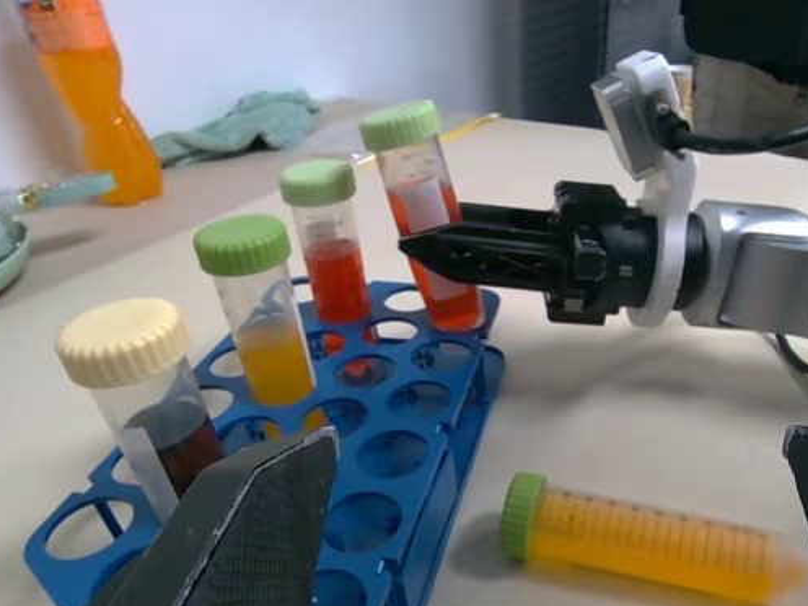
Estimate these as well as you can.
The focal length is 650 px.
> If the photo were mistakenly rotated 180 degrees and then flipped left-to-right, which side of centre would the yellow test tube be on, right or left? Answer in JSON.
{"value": "right"}
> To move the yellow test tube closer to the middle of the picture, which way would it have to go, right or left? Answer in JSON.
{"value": "left"}
